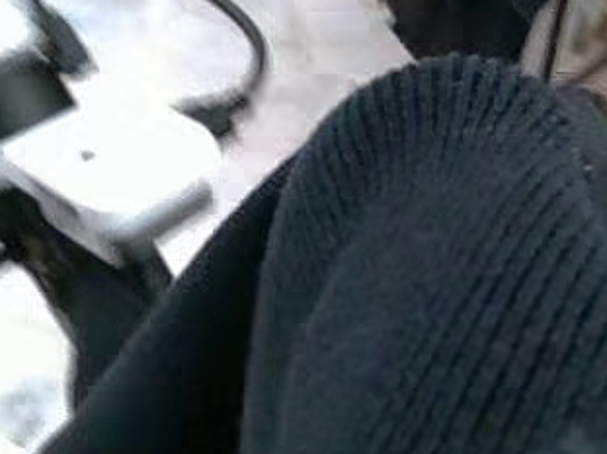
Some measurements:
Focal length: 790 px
**Question:** Tell me if the surface at column 563, row 195 is nearer to the camera than 40 mm.
**Answer:** no

**Question:** Say the depth of the surface at column 139, row 125. Roughly is fine.
**Answer:** 245 mm

**Question:** I want to know how far the surface at column 375, row 162 is from the camera. Roughly is fine.
**Answer:** 74 mm

**Question:** Work out how far the surface at column 98, row 195 is from the camera's viewpoint. Roughly is fine.
**Answer:** 225 mm

**Question:** Give an estimate of the distance between the surface at column 139, row 265 and the surface at column 492, row 106. Roughly is fine.
**Answer:** 184 mm

**Question:** Along the viewing direction, how far away is the surface at column 492, row 106? Roughly is fine.
**Answer:** 71 mm

**Question:** what is distance between the surface at column 563, row 195 and the surface at column 139, row 125
Roughly is fine.
**Answer:** 191 mm

**Question:** Give an estimate of the distance between the surface at column 98, row 195 and the surface at column 375, row 162. Roughly is fine.
**Answer:** 163 mm

